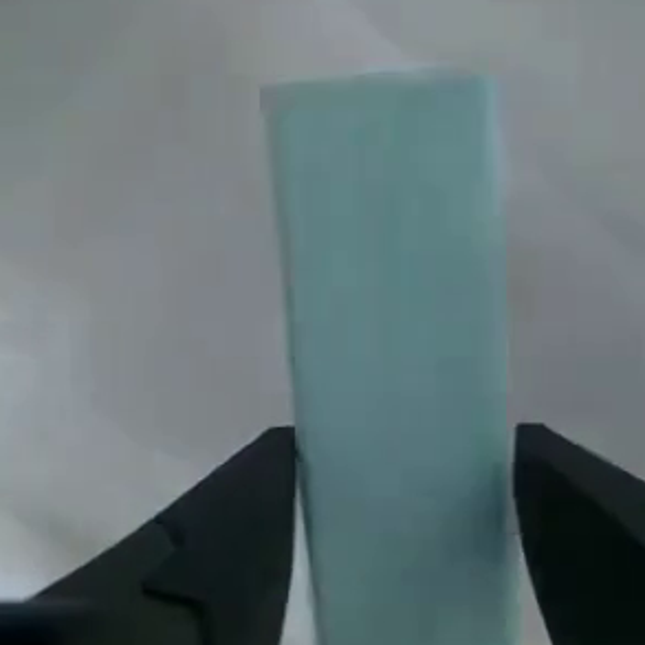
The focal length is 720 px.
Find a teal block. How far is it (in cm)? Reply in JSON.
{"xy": [386, 265], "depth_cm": 9.6}
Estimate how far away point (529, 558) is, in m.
0.10
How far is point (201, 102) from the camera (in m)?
0.15
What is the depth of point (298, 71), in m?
0.15
